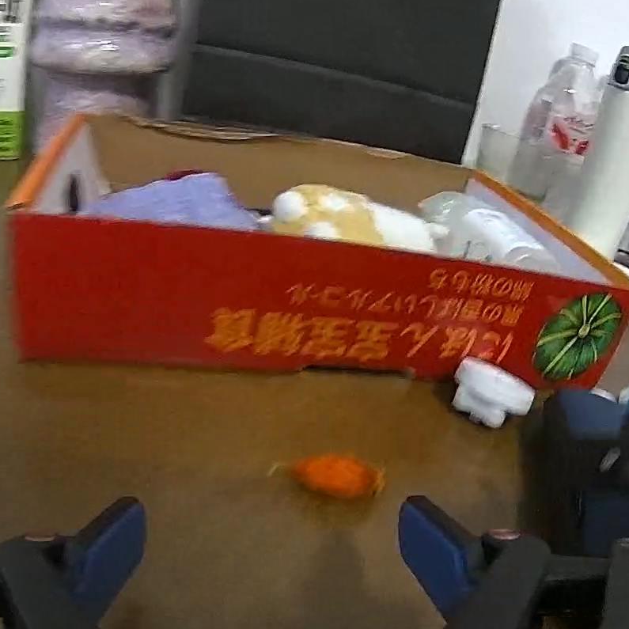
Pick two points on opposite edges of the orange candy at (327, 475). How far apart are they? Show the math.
Real size: about 3.5 cm
Endpoints: (291, 473), (384, 479)
Size in the image = sqrt((384 - 291)^2 + (479 - 473)^2) = 93 px
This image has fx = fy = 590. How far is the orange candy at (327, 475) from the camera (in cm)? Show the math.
Depth = focal length * real size / size in the image = 590 * 3.5 / 93 = 22.2 cm
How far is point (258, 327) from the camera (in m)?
0.258
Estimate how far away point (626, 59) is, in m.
0.417
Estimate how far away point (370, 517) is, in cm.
21.1
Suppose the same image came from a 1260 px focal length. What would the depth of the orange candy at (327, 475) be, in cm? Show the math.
Depth = focal length * real size / size in the image = 1260 * 3.5 / 93 = 47.4 cm
